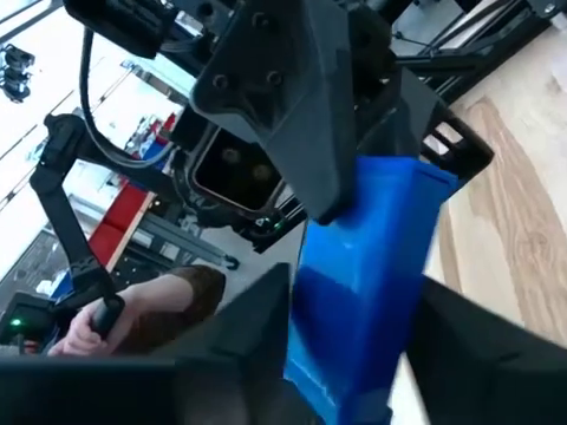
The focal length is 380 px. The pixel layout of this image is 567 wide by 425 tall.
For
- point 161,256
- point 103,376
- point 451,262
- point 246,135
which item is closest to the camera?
point 103,376

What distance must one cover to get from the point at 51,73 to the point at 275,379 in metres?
4.644

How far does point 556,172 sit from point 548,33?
19.1cm

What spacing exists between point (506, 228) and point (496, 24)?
0.273 metres

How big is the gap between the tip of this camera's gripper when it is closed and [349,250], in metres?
0.020

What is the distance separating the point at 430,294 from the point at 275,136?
65 millimetres

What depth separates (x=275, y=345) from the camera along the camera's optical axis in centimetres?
8.0

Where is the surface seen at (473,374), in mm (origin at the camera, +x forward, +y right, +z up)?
(62, 32, -27)

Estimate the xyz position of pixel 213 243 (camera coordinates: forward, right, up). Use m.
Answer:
(3.551, -0.632, -0.284)

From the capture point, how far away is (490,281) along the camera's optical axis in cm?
29.9

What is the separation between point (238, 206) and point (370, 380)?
0.132 m

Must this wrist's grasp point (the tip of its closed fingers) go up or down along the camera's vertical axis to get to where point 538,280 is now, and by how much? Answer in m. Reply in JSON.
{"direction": "down", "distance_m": 0.030}

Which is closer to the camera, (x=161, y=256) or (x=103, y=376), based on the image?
(x=103, y=376)

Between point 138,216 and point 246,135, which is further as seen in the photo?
point 138,216

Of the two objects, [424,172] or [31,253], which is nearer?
[424,172]

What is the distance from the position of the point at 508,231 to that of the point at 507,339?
0.288 metres

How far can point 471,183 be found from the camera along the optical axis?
374mm

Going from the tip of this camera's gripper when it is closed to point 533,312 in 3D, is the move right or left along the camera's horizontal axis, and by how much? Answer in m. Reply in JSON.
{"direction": "right", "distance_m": 0.158}

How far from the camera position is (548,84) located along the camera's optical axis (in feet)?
1.153

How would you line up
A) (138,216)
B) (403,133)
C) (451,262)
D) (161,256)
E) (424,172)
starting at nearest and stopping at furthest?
(424,172)
(403,133)
(451,262)
(138,216)
(161,256)

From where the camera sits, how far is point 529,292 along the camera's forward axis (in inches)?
10.48

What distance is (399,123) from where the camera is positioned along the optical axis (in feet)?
0.400

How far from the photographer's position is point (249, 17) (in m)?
0.123

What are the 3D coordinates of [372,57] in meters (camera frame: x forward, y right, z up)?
(0.157, 0.037, 0.064)

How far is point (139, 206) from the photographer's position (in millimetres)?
3067

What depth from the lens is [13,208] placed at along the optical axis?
3.633 metres

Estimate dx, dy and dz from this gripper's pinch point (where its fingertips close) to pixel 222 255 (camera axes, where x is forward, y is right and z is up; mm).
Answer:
(3398, -557, -368)
